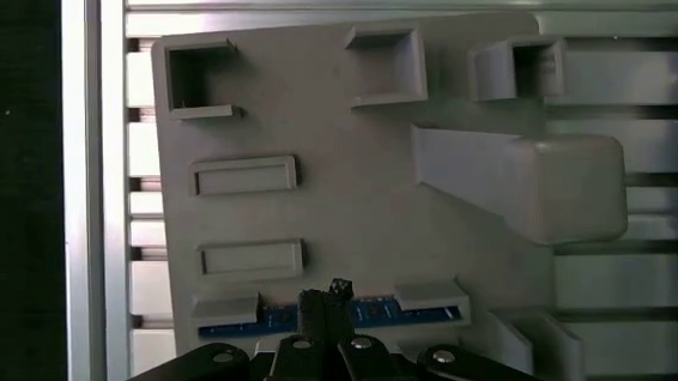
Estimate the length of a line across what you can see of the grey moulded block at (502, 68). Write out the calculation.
Physical span ~ 4.9 cm
Opposite edges: (468, 71), (564, 64)
Span in pixels = sqrt((564 - 468)**2 + (71 - 64)**2) = 96 px
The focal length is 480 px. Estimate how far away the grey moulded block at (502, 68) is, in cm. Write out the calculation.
Depth = focal length * physical span / span in pixels = 480 * 4.9 / 96 = 24.5 cm
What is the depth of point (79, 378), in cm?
27.2
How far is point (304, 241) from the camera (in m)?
0.265
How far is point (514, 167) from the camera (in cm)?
13.3
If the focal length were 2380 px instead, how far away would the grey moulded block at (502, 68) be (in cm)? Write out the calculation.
Depth = focal length * physical span / span in pixels = 2380 * 4.9 / 96 = 121.5 cm
